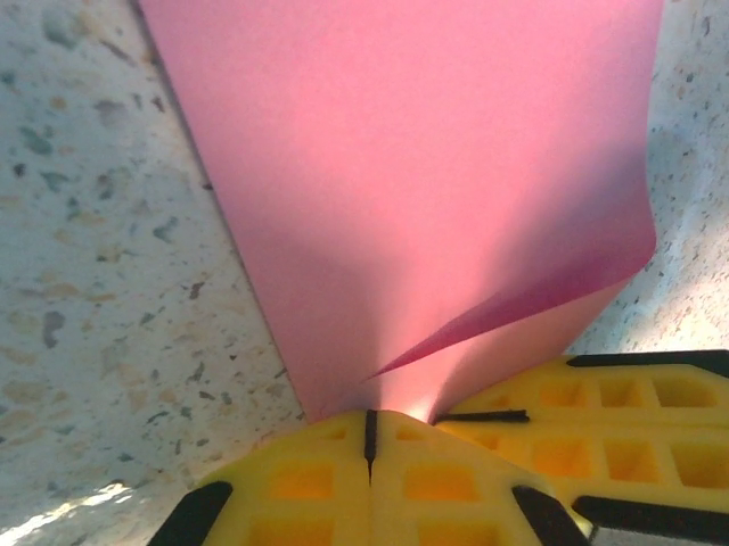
Operator: Which is closer: the spot at pixel (406, 104), the spot at pixel (547, 408)?
Robot: Looks like the spot at pixel (406, 104).
Operator: the depth at the spot at pixel (302, 493)?
Robot: Estimated at 7.2 cm.
Operator: how far the spot at pixel (302, 493) from the spot at pixel (450, 307)
Robot: It comes to 4.4 cm.
